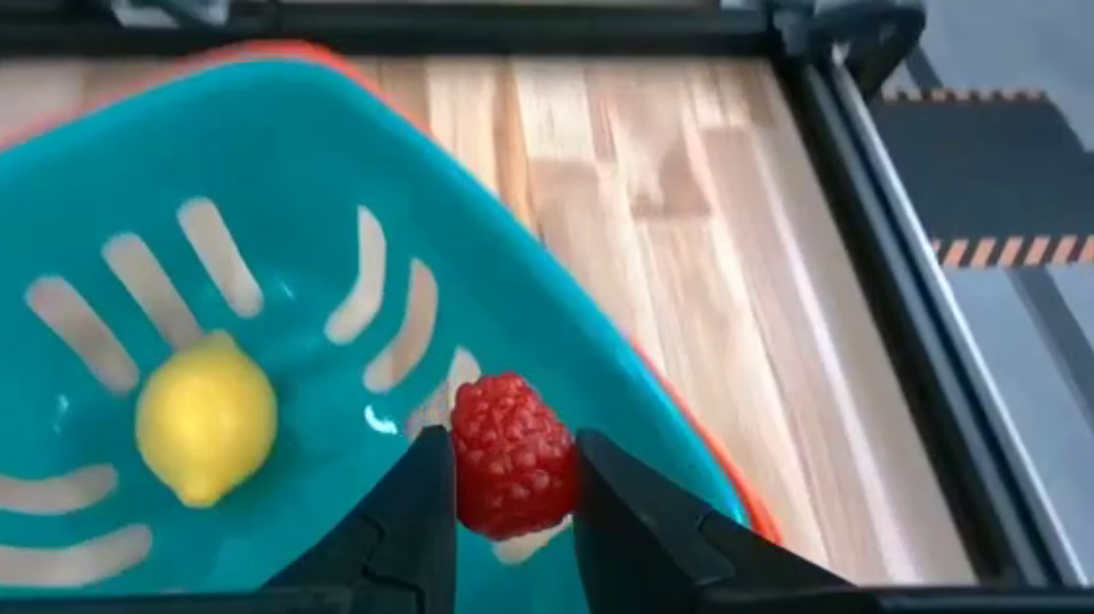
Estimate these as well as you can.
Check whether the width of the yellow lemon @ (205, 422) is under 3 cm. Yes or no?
no
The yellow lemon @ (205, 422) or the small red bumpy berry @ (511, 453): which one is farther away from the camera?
the yellow lemon
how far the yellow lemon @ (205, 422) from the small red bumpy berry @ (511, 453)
approx. 13.4 cm
